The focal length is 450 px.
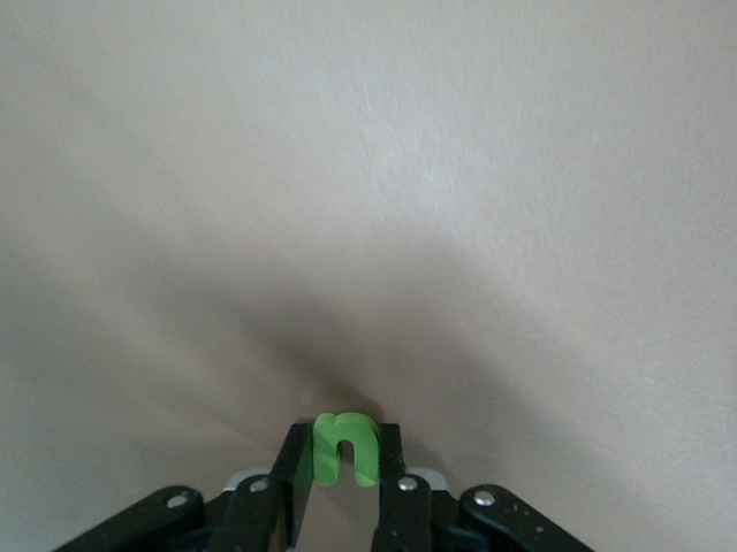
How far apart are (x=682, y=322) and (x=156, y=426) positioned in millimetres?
193

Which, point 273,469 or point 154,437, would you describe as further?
point 154,437

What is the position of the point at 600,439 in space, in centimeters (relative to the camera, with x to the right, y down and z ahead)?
(8.2, 5.7, 15.8)

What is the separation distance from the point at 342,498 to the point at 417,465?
0.03 meters

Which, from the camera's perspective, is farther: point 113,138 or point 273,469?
point 113,138

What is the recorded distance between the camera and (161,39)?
152mm

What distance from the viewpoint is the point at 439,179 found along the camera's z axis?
0.15m

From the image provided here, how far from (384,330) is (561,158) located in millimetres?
84

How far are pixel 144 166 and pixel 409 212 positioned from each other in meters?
0.10

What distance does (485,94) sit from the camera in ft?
0.49

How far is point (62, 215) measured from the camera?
0.525ft

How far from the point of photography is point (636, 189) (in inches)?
5.88

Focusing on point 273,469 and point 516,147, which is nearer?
point 273,469

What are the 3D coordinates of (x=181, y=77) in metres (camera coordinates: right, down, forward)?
(-0.066, -0.070, 0.153)

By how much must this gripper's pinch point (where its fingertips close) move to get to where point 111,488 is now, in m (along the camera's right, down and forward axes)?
(-0.090, 0.017, 0.005)

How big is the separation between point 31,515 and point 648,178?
0.849 ft

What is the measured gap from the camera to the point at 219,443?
0.17 meters

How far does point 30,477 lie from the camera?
0.17m

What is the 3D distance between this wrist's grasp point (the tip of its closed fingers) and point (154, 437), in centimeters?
7.1

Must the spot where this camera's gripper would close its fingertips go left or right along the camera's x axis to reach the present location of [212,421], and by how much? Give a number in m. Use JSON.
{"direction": "left", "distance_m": 0.049}

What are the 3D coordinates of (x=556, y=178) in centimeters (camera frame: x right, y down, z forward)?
(6.2, -3.5, 15.0)

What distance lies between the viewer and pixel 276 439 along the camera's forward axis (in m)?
0.16

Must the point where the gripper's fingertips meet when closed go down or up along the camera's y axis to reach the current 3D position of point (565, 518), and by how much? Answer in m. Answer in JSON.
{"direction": "down", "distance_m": 0.025}

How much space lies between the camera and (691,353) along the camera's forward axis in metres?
0.15
